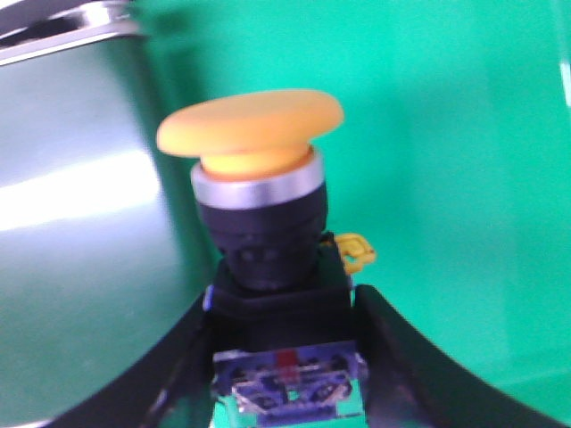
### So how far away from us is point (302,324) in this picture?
The camera is 9.7 cm from point (302,324).

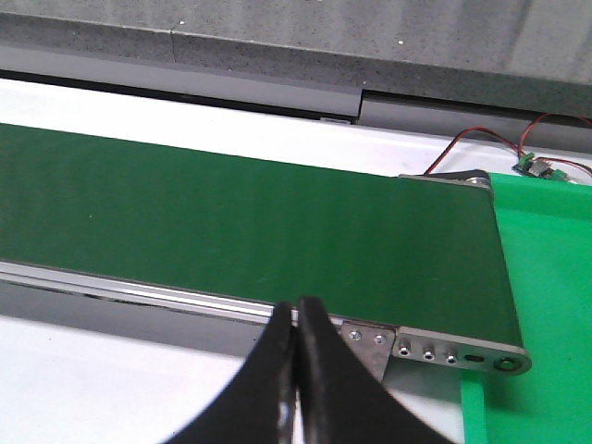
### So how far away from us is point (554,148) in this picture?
The camera is 54.6 cm from point (554,148).

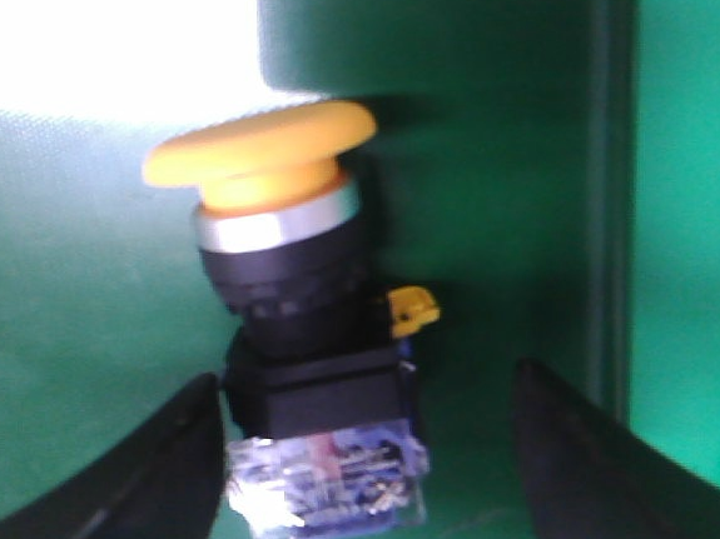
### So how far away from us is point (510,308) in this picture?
The camera is 14.0 cm from point (510,308).

